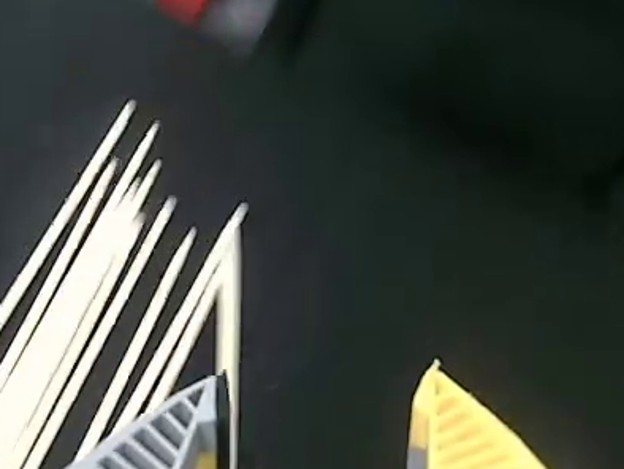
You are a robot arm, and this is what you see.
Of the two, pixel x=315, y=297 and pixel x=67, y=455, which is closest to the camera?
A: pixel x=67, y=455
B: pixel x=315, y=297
A
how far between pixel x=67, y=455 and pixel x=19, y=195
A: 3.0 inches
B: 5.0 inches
B
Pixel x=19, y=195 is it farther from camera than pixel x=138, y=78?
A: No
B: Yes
A
